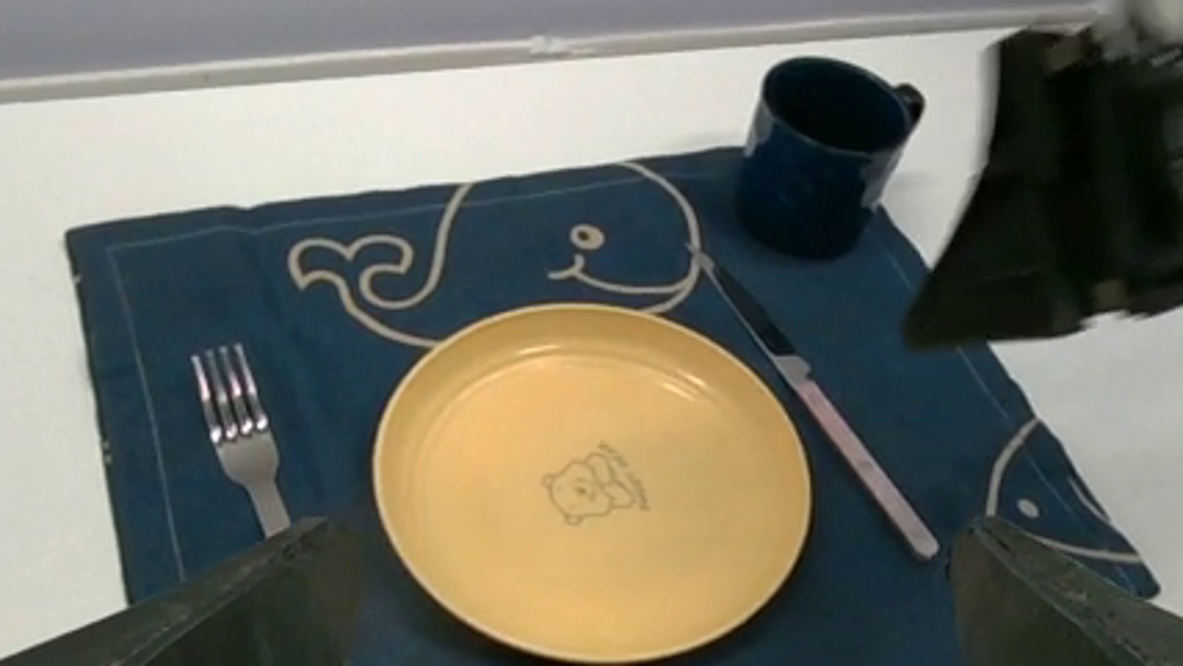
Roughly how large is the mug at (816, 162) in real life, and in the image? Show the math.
Real size ≈ 11.6 cm
Endpoints: (783, 251), (853, 65)
Size in the image = sqrt((853 - 783)^2 + (251 - 65)^2) = 199 px
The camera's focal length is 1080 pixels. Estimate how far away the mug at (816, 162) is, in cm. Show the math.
Distance = focal length * real size / size in the image = 1080 * 11.6 / 199 = 63.0 cm
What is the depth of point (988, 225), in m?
0.370
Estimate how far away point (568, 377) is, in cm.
54.8
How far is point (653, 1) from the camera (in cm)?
75.9
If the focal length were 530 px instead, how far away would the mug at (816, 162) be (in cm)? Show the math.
Distance = focal length * real size / size in the image = 530 * 11.6 / 199 = 30.9 cm
